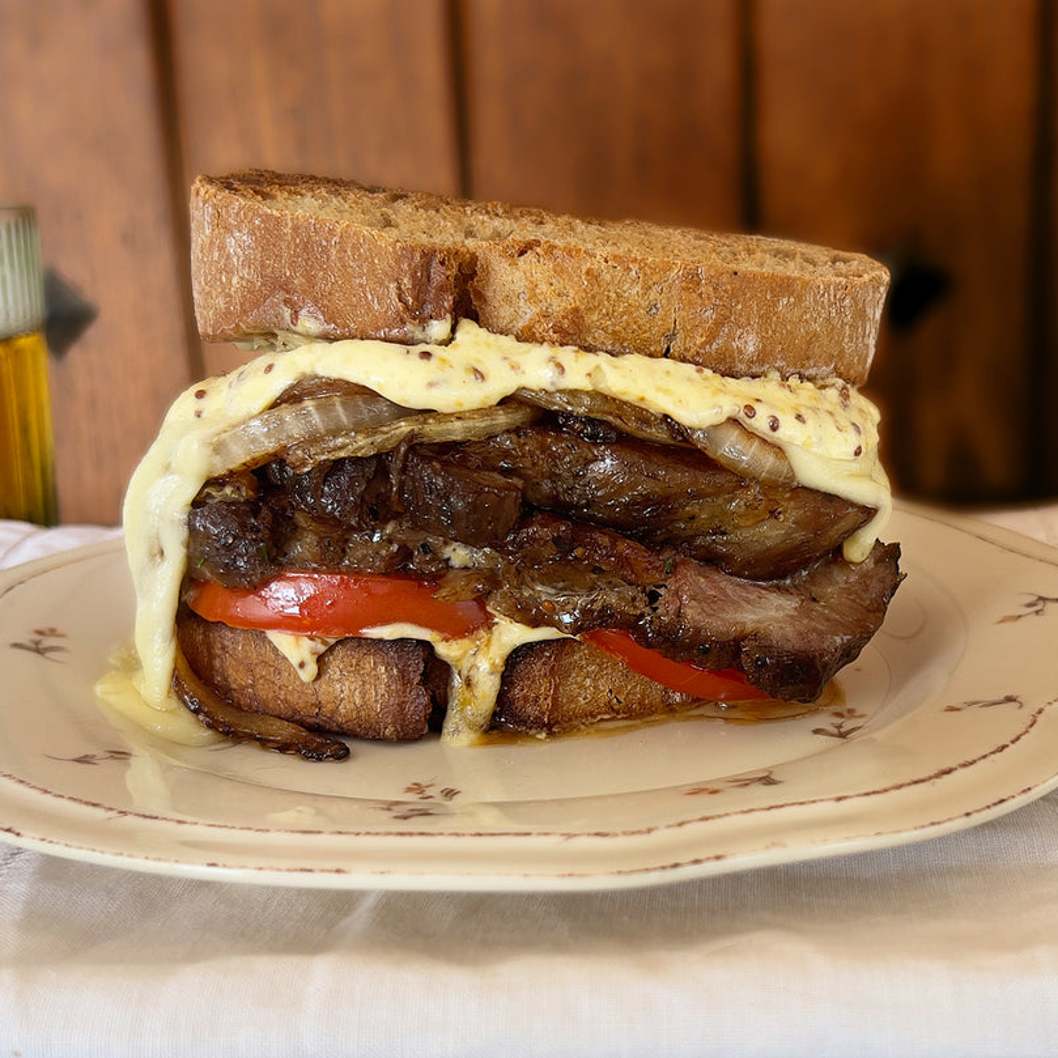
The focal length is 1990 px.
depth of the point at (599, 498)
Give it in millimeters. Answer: 377 millimeters.
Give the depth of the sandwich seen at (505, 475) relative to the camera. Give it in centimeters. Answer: 37.4 centimeters.
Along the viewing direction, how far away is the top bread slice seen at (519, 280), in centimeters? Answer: 38.0 centimeters.
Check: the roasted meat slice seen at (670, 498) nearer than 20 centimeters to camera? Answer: No.
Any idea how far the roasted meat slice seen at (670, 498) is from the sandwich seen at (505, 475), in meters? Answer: 0.032 meters.
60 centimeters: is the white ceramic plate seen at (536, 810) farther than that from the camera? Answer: No.
